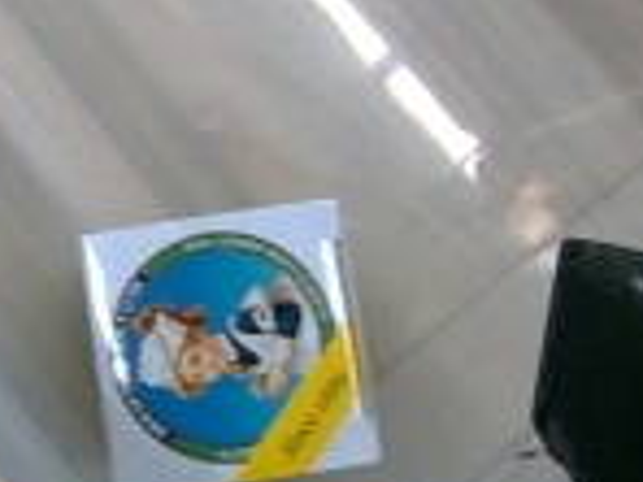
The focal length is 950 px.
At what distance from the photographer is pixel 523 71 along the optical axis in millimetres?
252

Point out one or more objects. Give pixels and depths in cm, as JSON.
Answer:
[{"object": "small picture cube", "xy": [232, 349], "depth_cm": 15.6}]

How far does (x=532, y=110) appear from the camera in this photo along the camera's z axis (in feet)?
0.82

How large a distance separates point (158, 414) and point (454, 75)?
0.13m

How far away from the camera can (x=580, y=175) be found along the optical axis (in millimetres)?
251

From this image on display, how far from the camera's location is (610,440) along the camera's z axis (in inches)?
3.69

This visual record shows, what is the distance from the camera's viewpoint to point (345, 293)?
0.16 metres

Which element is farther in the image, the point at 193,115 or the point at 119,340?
the point at 193,115

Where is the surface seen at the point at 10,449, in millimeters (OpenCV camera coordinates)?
(-42, 29, 124)

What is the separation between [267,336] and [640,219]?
129 millimetres

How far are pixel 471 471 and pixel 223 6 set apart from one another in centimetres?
12.7

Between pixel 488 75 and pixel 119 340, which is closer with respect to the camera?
pixel 119 340

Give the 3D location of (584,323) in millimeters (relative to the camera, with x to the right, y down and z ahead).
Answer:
(24, 8, 97)

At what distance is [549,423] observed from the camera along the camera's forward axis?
10.2 centimetres

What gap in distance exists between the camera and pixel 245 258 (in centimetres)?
15.9

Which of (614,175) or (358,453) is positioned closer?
(358,453)

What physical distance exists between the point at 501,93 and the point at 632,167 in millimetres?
36

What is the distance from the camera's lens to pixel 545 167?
25.0 cm
